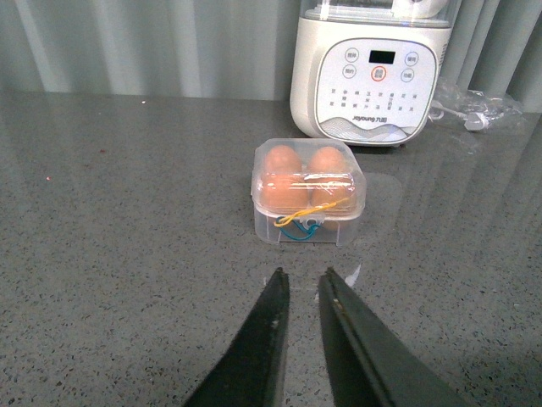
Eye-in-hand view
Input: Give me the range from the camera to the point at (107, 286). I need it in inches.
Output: 10.1 in.
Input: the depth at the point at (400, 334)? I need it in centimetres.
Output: 23.2 cm.
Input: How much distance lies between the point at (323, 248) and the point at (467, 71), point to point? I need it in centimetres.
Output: 60.4 cm.
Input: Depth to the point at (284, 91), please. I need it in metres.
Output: 0.708 m.
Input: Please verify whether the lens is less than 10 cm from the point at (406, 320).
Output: No.
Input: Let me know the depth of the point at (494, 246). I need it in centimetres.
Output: 32.1 cm.
